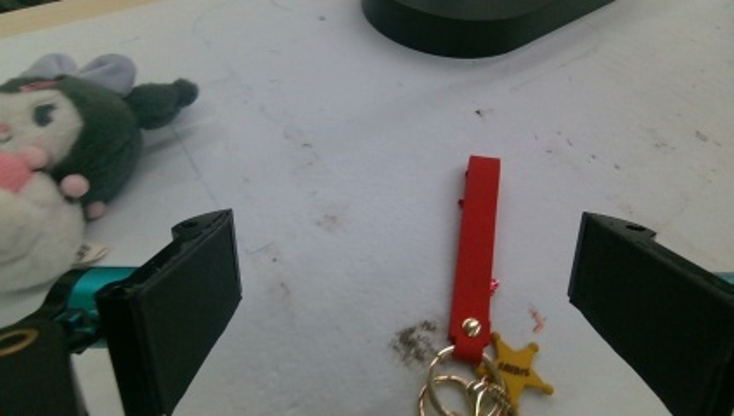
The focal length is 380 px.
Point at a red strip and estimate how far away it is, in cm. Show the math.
Location: (473, 285)
Endpoints: (458, 258), (492, 260)
Apparent span = √((492 - 458)² + (260 - 258)²) = 34 px
Physical span ≈ 1.6 cm
Distance = focal length · physical span / apparent span = 380 · 1.6 / 34 = 17.9 cm
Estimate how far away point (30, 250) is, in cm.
14.1
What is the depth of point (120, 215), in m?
0.190
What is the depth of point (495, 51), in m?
0.283
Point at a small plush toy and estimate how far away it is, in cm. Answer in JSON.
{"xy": [75, 110], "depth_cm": 16.1}
